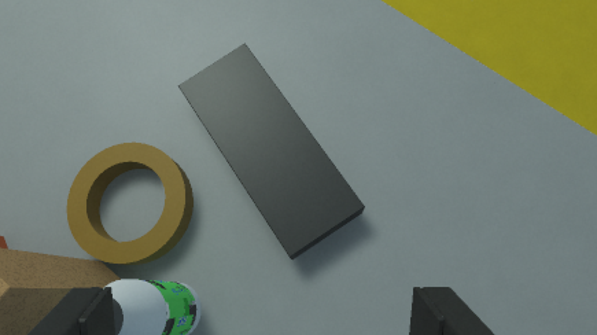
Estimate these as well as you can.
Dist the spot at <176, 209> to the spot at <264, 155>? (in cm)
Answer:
9 cm
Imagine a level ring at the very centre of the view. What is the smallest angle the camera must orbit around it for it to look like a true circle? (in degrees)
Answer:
17 deg
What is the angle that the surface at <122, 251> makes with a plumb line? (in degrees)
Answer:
90 deg
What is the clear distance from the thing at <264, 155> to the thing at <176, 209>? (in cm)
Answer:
4 cm
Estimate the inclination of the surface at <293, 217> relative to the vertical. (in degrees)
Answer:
90 deg
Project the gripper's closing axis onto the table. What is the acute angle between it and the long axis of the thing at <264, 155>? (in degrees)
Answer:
57 deg
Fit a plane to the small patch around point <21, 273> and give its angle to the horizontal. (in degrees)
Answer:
90 deg
